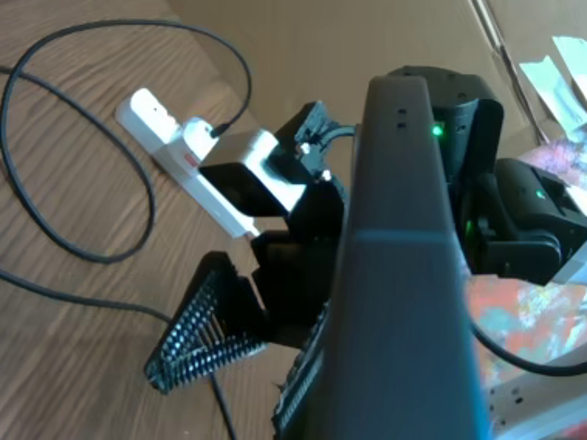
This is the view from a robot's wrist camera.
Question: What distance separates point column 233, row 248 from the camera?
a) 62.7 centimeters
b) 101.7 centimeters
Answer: a)

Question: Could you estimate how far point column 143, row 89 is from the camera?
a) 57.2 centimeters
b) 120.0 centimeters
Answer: a)

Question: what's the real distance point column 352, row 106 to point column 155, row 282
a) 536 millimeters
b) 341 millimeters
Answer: a)

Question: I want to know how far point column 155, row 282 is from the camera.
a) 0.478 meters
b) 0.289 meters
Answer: a)

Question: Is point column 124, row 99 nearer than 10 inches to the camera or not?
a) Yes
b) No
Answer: b)

